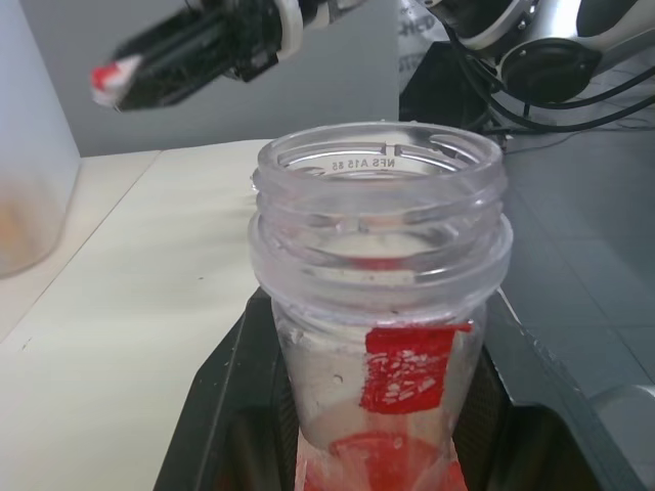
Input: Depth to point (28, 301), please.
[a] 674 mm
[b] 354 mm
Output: b
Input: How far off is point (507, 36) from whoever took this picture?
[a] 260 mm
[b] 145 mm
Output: a
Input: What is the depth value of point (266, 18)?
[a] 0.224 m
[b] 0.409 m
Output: a
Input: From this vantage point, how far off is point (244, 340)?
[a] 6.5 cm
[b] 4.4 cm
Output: a
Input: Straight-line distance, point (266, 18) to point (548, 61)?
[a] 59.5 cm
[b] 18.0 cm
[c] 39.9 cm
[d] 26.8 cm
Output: b
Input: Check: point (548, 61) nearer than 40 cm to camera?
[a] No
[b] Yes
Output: b
